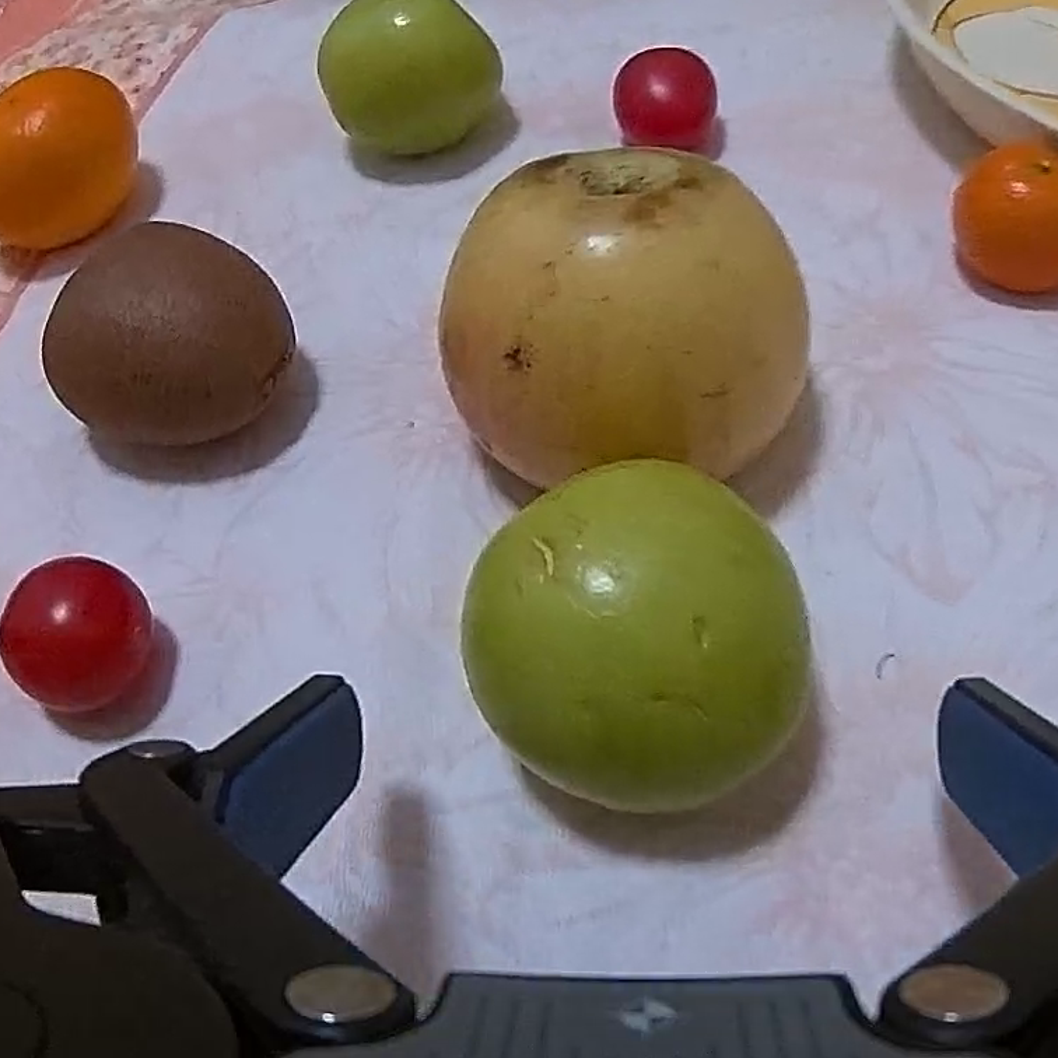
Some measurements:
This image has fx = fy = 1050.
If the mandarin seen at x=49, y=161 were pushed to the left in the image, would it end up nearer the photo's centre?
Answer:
no
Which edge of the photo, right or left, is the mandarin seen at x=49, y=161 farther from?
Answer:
right
